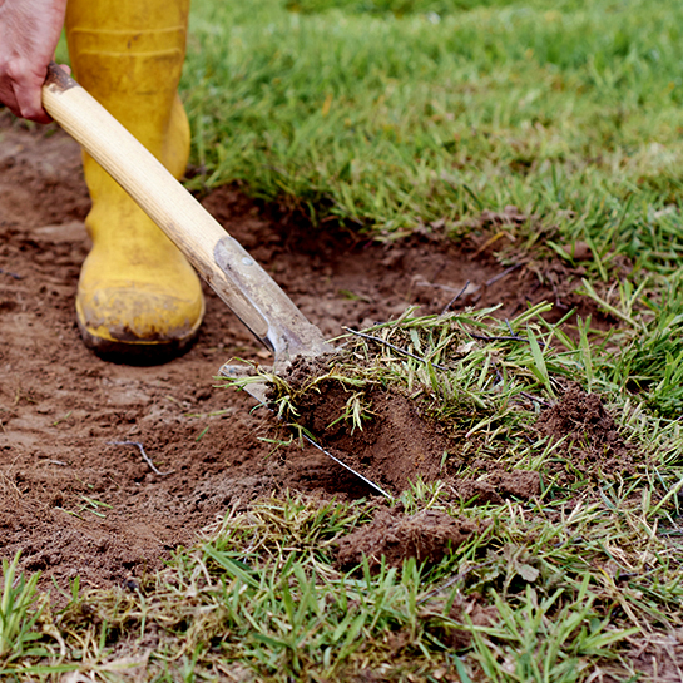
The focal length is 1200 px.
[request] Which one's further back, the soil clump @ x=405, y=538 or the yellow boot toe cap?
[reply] the yellow boot toe cap
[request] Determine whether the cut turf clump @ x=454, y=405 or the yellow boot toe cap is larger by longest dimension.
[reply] the cut turf clump
